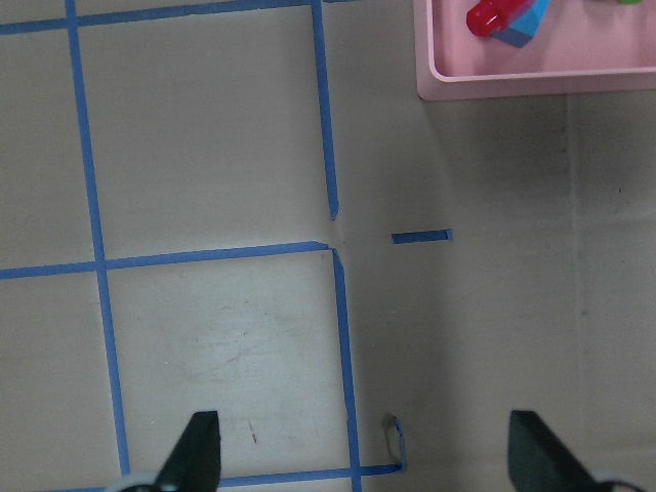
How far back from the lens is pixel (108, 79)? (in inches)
approximately 18 in
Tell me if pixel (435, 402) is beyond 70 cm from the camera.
no
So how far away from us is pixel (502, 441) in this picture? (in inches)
approximately 19 in
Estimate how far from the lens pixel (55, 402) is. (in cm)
approximately 49 cm
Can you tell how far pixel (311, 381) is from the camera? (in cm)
approximately 49 cm
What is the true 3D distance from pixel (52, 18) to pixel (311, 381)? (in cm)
approximately 44 cm
